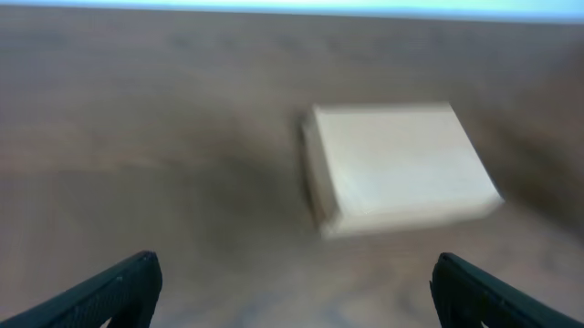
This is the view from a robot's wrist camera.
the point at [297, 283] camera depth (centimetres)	36
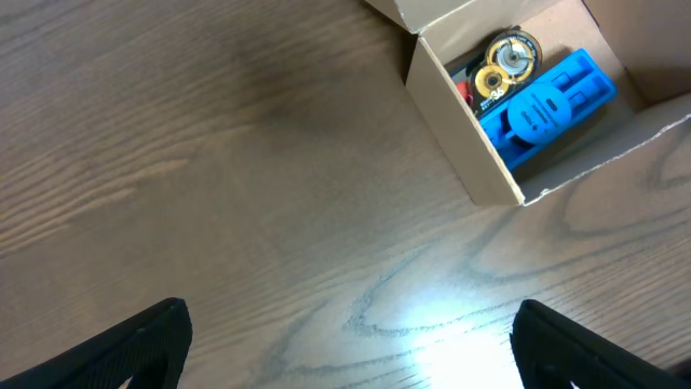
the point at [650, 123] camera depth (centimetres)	25
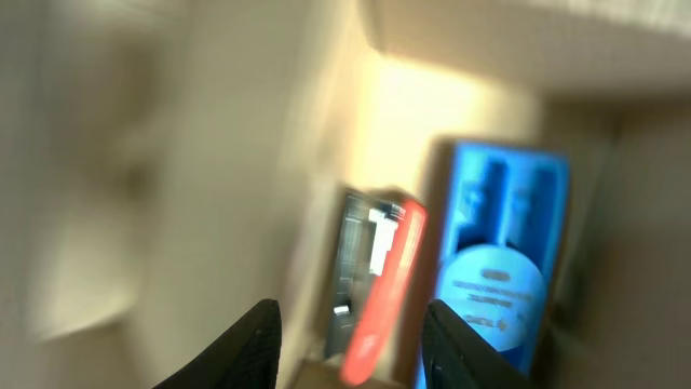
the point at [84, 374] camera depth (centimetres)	23
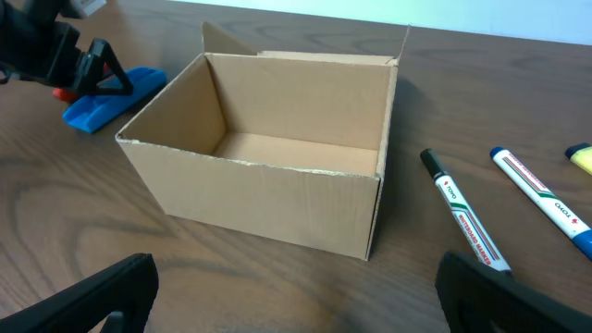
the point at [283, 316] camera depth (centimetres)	21
